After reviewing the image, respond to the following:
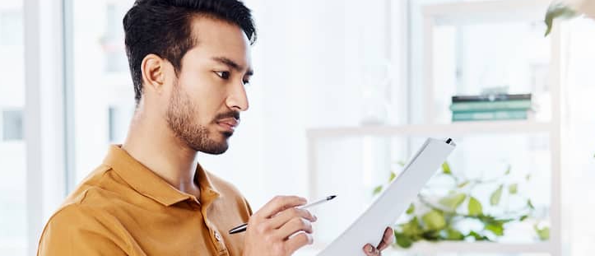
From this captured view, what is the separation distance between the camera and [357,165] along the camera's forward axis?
300cm

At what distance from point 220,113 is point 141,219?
11.2 inches

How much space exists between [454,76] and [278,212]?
198 centimetres

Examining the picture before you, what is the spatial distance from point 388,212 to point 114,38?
7.59ft

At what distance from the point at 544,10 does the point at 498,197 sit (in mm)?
605

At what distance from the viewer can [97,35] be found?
11.2 ft

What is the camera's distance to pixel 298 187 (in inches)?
121

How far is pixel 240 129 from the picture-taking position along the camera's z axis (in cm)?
306

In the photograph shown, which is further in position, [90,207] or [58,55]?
[58,55]

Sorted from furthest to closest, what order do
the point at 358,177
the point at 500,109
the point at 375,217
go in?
the point at 358,177 → the point at 500,109 → the point at 375,217

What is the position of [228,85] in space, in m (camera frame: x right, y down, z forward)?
(-0.13, -0.08, 1.65)

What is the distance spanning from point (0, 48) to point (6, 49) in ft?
0.09

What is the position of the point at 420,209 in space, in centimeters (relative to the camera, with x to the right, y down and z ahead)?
(39, 26, 261)

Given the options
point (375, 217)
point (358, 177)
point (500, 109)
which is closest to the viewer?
point (375, 217)

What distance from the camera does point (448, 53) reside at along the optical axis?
3.21 meters

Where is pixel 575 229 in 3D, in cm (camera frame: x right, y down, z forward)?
(96, 35, 279)

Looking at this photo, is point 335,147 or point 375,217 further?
point 335,147

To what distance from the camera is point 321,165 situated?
2795 millimetres

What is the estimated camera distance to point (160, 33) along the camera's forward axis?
64.9 inches

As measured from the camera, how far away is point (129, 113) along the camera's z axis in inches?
134

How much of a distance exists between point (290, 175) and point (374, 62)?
523mm

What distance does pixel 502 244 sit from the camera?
2.48m
